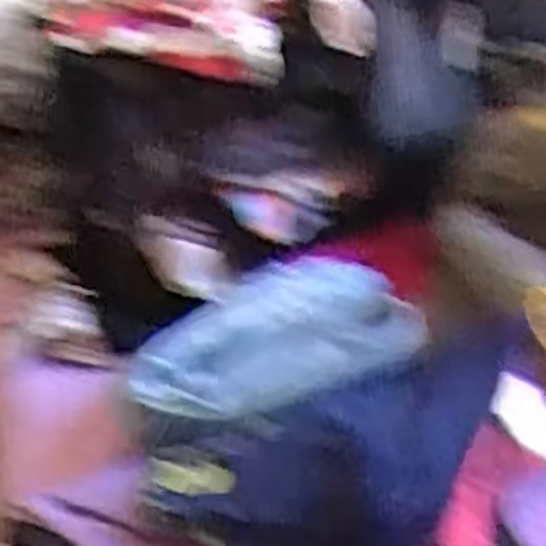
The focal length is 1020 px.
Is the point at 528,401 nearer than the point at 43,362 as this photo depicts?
Yes

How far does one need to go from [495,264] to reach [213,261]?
0.231 metres

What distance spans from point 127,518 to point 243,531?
7.6cm

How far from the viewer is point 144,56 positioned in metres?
0.769

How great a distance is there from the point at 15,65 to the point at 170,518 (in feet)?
1.981

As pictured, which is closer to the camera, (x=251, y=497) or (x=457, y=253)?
(x=251, y=497)

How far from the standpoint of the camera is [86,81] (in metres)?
0.851

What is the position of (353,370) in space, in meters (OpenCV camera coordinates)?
(0.051, 0.061, 0.644)

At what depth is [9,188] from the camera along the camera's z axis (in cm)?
104.4

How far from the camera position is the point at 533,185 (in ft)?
2.588

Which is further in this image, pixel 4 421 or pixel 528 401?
pixel 4 421

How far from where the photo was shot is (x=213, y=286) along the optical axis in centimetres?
85.1

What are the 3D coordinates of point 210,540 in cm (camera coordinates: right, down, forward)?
(-3.4, 14.9, 58.3)

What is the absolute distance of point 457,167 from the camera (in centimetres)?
80.8

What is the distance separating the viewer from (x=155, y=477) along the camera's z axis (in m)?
0.624

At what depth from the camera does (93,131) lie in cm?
90.3

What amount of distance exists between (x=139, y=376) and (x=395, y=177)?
0.293 m

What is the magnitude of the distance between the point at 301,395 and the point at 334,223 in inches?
9.55

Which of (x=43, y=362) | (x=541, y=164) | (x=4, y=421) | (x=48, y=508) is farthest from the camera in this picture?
(x=4, y=421)

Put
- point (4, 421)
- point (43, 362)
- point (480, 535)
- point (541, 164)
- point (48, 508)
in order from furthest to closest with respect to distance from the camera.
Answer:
1. point (4, 421)
2. point (43, 362)
3. point (541, 164)
4. point (48, 508)
5. point (480, 535)

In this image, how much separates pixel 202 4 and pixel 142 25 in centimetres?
5.0

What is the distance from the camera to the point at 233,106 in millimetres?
811

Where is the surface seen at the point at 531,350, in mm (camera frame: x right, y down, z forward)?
(163, 49, 638)
